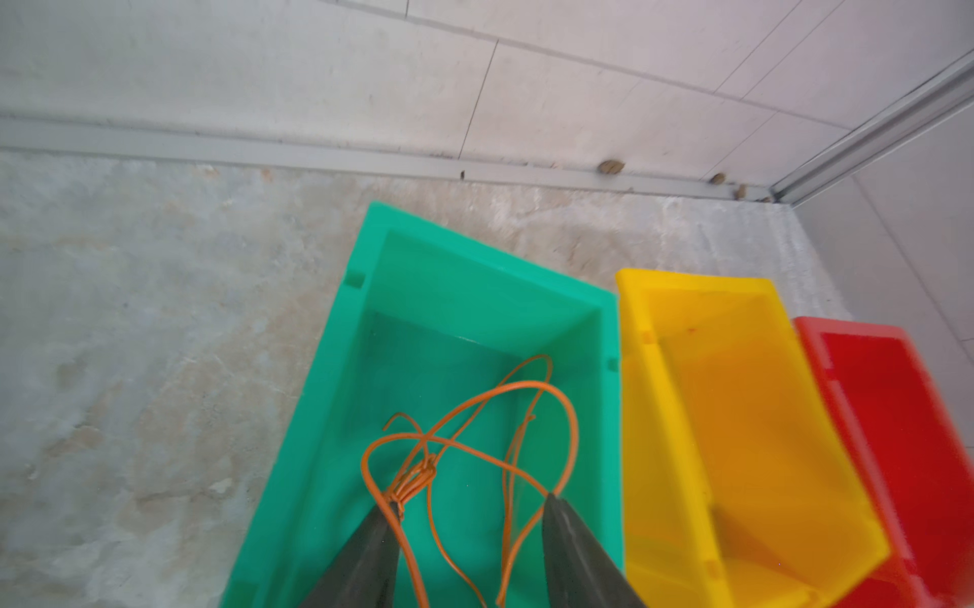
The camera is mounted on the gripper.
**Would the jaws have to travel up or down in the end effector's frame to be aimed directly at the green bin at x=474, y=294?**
up

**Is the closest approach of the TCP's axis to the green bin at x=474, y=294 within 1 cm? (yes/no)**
no

